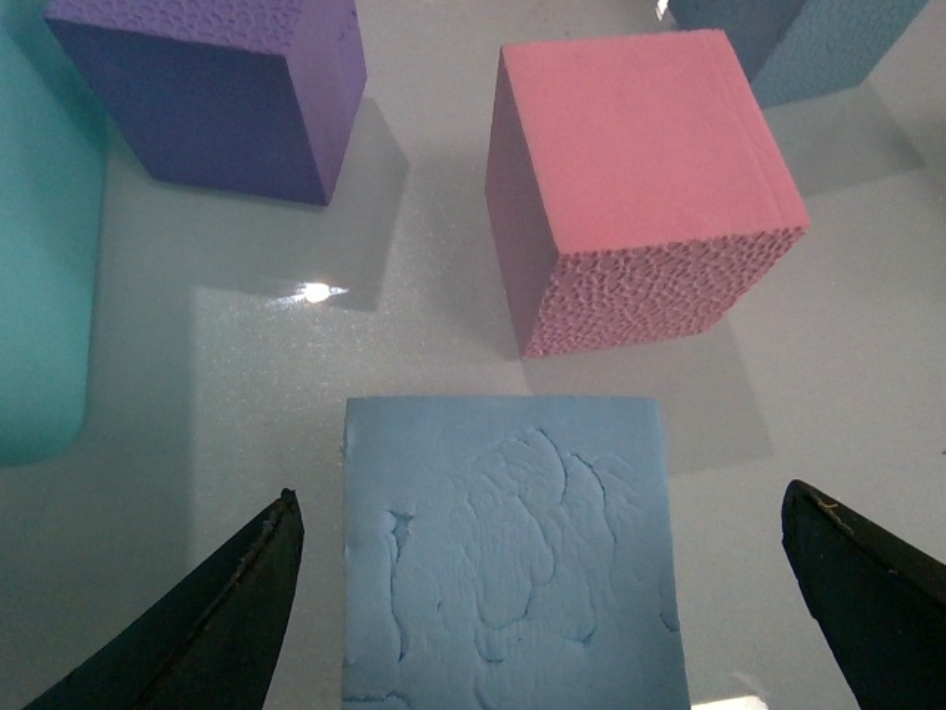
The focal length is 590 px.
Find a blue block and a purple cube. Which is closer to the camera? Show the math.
Blue block: at (800, 48), depth: about 19.8 cm
Purple cube: at (231, 95), depth: about 15.0 cm
Comparison: 15.0 < 19.8
Answer: purple cube
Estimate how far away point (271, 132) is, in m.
0.161
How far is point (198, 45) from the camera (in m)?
0.136
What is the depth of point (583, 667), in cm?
9.4
